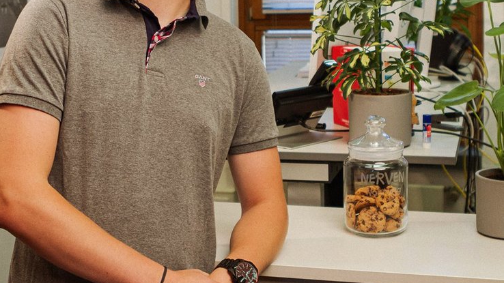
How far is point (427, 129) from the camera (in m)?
2.32
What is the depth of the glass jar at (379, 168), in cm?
160.6
